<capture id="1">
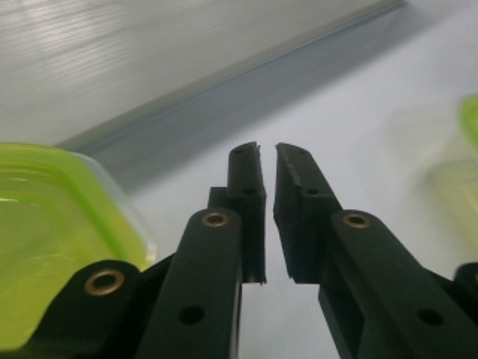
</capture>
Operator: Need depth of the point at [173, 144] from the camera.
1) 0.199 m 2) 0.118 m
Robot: 1
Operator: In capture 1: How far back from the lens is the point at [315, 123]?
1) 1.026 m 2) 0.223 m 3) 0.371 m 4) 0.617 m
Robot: 2
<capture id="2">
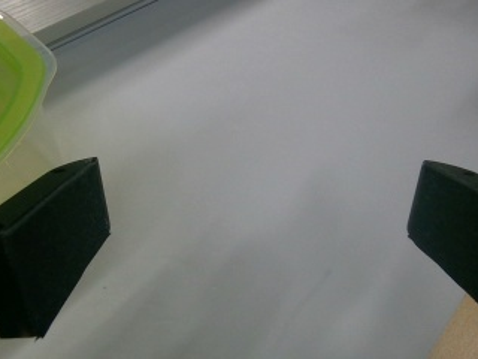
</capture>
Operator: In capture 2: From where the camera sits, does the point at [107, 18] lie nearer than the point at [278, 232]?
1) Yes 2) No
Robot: 2
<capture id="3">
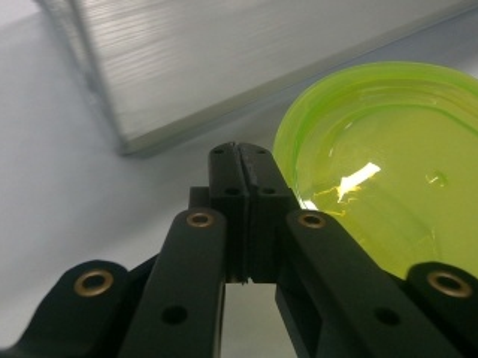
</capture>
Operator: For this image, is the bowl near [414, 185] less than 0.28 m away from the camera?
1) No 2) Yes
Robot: 2
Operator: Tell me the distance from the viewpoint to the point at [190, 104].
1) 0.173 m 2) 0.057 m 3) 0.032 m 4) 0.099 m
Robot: 1
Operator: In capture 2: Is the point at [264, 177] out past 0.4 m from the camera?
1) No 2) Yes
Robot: 1
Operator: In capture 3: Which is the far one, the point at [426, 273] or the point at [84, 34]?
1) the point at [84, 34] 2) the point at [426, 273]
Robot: 1
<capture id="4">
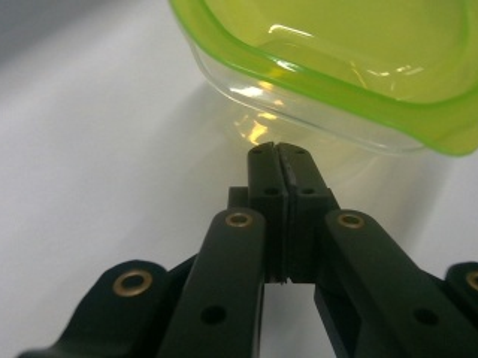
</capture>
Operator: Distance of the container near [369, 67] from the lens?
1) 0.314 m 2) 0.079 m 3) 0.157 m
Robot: 3
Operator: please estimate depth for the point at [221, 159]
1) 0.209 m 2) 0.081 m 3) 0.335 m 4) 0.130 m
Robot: 4
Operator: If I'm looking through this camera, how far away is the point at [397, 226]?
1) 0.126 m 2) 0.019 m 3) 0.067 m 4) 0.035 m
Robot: 1
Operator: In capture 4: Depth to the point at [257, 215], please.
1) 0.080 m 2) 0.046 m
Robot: 1
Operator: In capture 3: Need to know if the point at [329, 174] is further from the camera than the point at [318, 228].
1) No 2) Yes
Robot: 2
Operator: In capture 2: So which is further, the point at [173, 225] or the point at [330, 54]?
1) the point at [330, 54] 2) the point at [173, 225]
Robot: 1
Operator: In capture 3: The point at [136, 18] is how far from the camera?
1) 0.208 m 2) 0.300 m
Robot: 1
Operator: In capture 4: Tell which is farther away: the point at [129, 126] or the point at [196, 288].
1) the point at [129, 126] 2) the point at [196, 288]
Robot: 1
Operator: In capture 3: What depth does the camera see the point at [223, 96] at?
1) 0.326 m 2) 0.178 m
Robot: 2
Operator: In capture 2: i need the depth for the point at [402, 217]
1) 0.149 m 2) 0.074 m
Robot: 1
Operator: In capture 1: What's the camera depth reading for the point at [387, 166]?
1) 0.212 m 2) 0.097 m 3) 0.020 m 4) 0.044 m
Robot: 1
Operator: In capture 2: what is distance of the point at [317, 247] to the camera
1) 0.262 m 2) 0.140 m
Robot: 2
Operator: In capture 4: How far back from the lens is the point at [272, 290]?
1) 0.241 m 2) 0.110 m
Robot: 2
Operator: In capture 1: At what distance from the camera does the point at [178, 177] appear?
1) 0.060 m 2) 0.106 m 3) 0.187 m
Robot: 3
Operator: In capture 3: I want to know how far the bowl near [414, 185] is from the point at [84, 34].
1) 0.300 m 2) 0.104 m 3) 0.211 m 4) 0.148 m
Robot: 3
